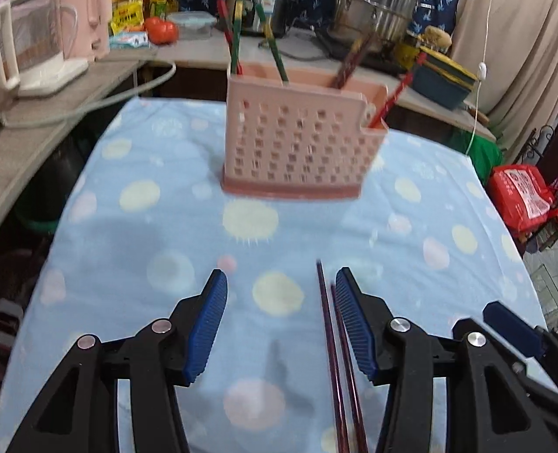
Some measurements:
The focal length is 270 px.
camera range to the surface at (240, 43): 26.0in
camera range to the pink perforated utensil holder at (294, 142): 10.6in
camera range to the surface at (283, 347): 8.6in
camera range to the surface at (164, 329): 3.0in
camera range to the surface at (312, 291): 10.1in
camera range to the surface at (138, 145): 13.7in
